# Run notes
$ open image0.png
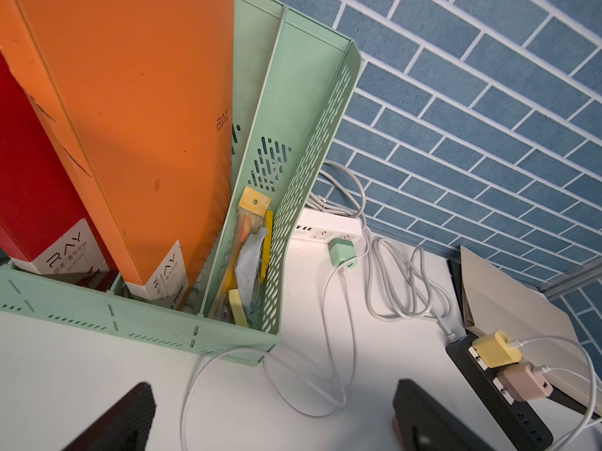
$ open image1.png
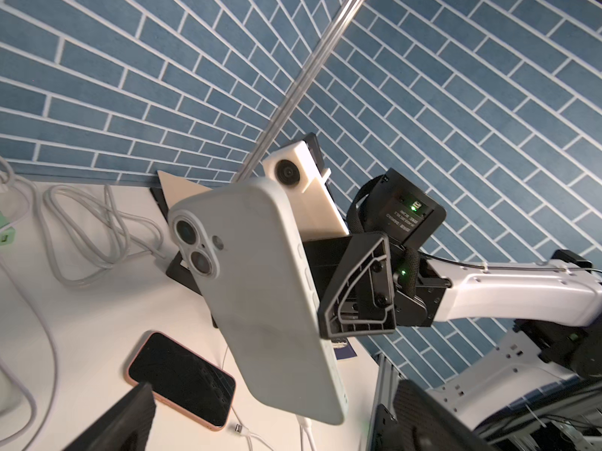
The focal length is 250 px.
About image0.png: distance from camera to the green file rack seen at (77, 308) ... 213 mm
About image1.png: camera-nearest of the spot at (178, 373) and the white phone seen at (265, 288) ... the white phone seen at (265, 288)
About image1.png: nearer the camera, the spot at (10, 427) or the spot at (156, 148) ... the spot at (10, 427)
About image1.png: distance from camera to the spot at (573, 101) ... 605 mm
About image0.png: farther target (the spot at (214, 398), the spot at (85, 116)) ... the spot at (214, 398)
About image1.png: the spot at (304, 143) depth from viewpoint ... 171 mm
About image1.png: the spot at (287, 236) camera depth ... 103 mm
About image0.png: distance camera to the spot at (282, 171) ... 412 mm
